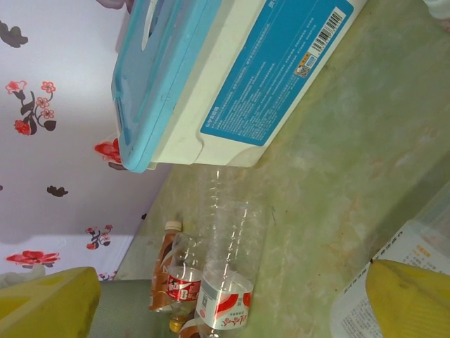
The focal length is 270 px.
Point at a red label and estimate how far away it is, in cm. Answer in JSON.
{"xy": [181, 290], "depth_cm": 42.3}
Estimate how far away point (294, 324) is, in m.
0.305
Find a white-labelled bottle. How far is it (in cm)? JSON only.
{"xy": [236, 243], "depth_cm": 40.6}
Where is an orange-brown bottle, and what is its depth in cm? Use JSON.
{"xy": [158, 298], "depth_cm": 46.9}
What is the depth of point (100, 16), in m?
0.422
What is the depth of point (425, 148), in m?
0.226
